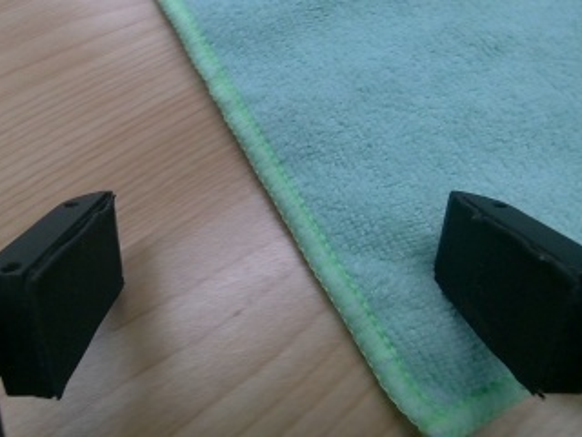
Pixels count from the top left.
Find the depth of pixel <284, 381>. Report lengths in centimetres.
9.3 centimetres
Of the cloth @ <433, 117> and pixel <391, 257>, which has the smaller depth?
pixel <391, 257>
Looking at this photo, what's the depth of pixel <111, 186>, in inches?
4.4 inches
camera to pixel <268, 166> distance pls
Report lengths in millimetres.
116 millimetres
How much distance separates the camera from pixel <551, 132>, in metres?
0.117 metres
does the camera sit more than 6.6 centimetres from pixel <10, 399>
yes
